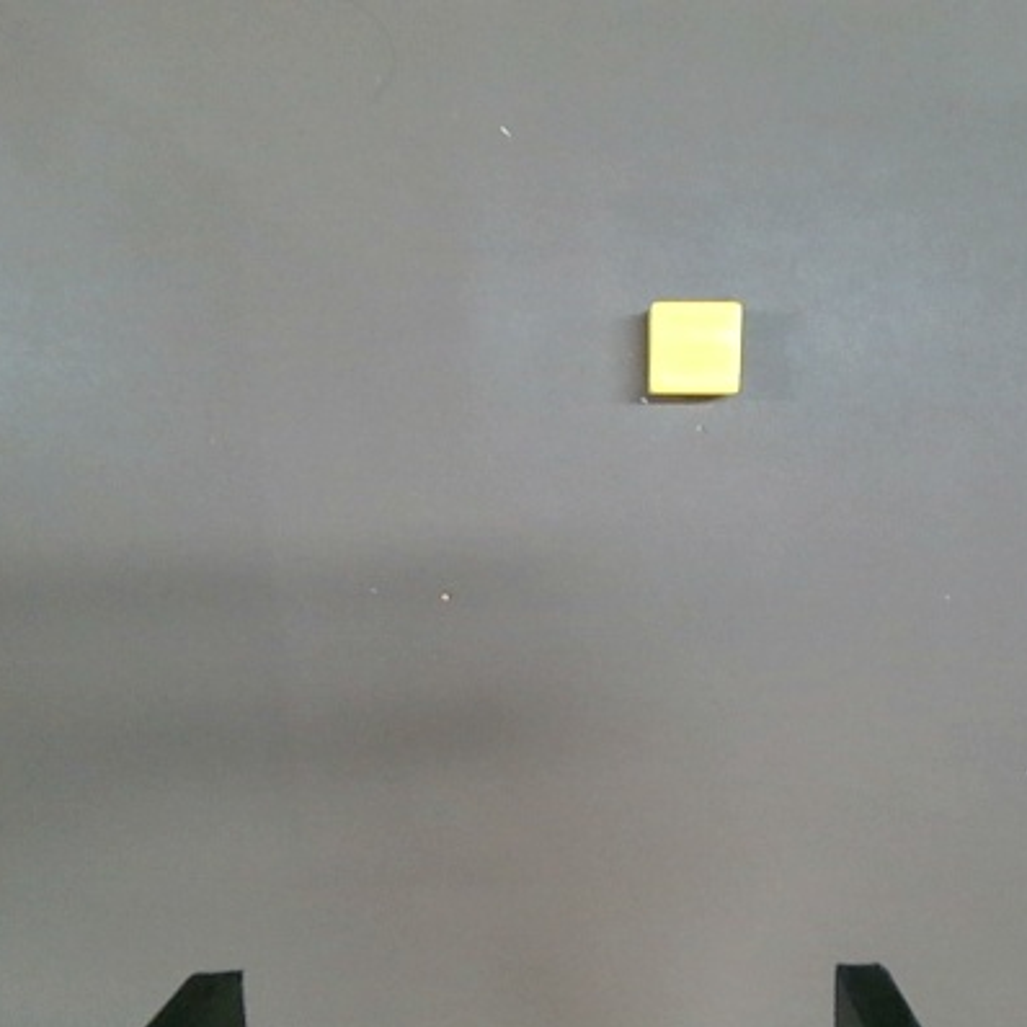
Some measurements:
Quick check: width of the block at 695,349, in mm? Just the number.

54

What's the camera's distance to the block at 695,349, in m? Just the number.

0.556

